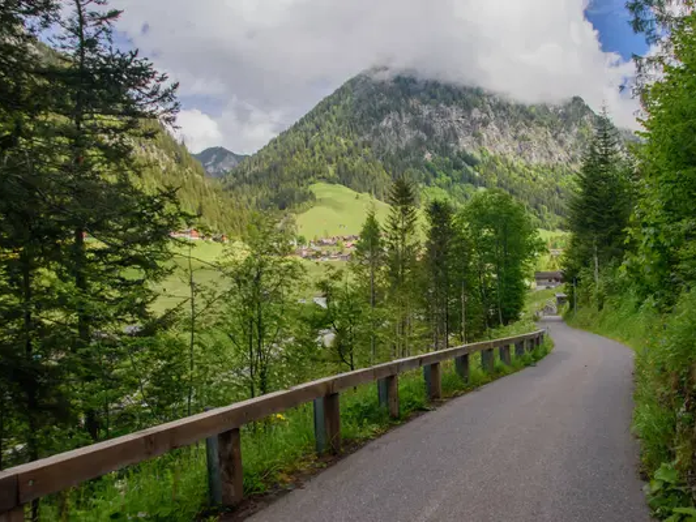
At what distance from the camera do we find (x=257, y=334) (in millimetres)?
10407

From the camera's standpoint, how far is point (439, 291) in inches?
1565

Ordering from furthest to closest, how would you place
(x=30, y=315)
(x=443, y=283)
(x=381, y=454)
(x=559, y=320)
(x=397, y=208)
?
(x=559, y=320)
(x=397, y=208)
(x=443, y=283)
(x=30, y=315)
(x=381, y=454)

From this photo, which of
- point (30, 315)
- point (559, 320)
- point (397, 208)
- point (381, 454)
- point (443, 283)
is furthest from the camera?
point (559, 320)

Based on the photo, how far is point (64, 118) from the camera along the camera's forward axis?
13.7m

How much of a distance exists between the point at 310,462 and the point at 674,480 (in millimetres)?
3280

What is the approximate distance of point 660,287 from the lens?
1116cm

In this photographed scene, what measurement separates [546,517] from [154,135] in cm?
1441

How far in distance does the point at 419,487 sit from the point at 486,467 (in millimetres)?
927

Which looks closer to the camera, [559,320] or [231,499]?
[231,499]

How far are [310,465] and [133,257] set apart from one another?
9.28 metres

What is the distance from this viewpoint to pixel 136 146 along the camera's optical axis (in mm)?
16280

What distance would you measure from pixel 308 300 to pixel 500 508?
26.8 feet

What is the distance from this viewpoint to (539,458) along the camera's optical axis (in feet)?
17.8

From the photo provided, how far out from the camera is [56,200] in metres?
7.58

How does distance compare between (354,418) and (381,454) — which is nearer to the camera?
(381,454)

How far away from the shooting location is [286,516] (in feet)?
13.0

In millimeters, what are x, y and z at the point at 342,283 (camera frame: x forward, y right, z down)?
(13986, -140, 624)

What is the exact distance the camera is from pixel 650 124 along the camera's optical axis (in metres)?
11.8

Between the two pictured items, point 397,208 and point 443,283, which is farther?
point 397,208

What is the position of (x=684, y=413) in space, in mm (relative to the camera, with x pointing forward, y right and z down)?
(4636, 3061, 1382)

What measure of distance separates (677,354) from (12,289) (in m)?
10.2

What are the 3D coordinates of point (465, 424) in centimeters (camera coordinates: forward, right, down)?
(703, 161, 225)
